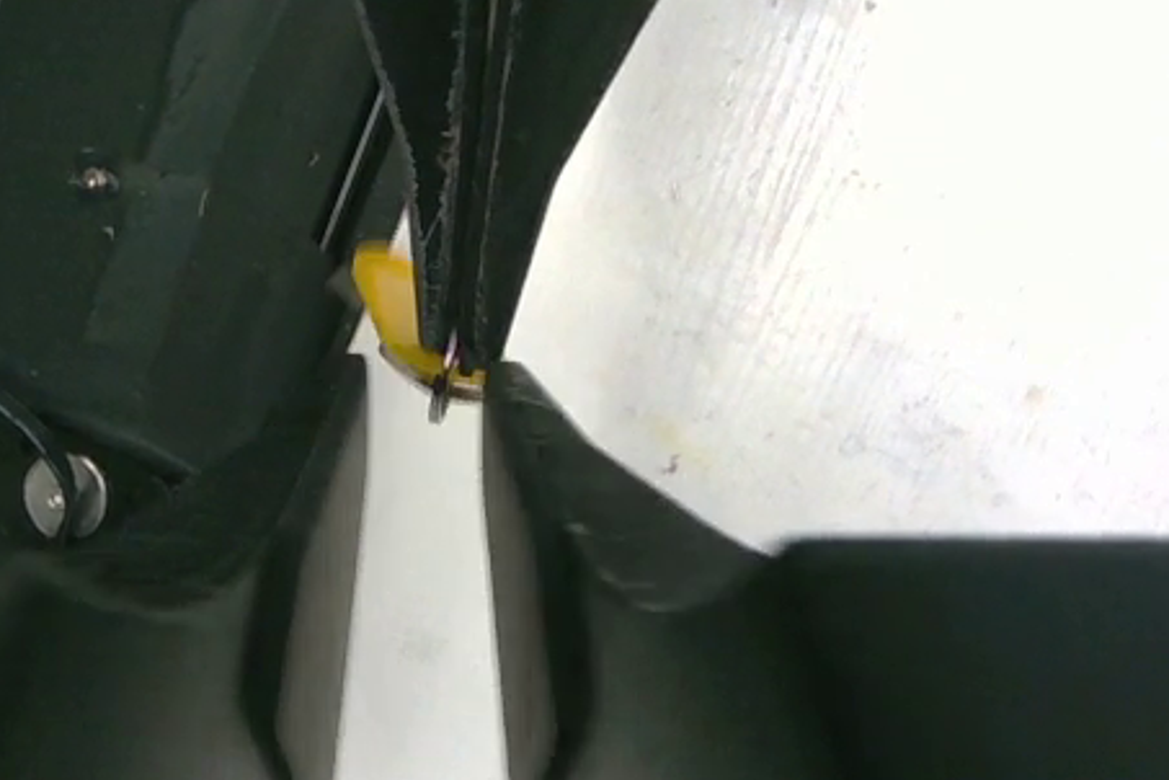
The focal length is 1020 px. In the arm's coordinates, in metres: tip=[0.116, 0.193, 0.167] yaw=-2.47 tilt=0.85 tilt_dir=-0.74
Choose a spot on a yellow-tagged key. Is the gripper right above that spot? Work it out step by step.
Yellow-tagged key: at (383, 275)
Where the gripper would land: (528, 303)
Error right in the picture: about -0.010 m
Error up in the picture: about 0.015 m
Picture right, in the arm's axes = (cos(yaw), sin(yaw)) = (cos(-2.47), sin(-2.47)) = (-0.783, -0.622)
Picture up, in the arm's axes = (-sin(yaw), cos(yaw)) = (0.622, -0.783)
Move = error right * picture right + error up * picture up = -0.010 * (-0.783, -0.622) + 0.015 * (0.622, -0.783) = (0.017, -0.006) m
New position = tip + move = (0.116, 0.193) + (0.017, -0.006) = (0.133, 0.187) m
Length of the move = sqrt(0.017^2 + (-0.006)^2) = 0.018 m
Lined up (within 0.02 m)? 0.018 < 0.02, so yes
